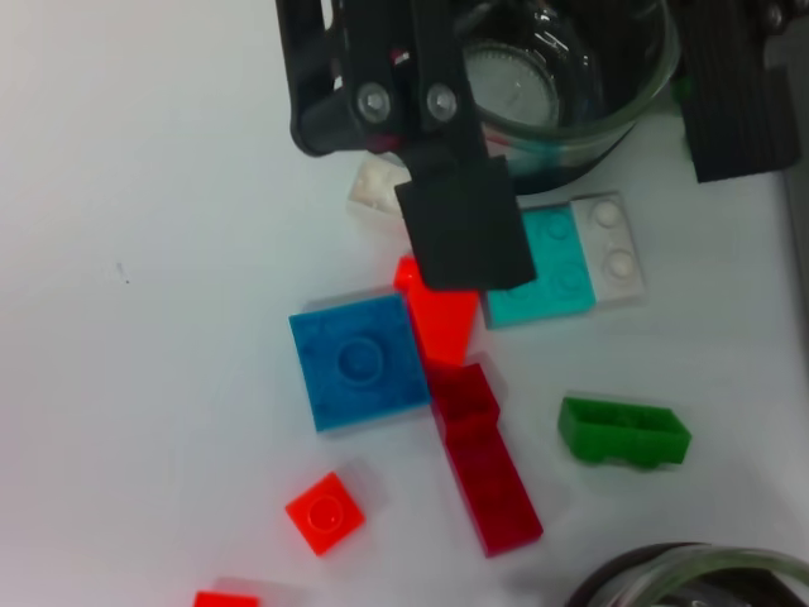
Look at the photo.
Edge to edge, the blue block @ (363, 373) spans 3cm.
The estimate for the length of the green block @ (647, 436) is 3cm.
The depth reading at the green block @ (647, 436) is 21cm.
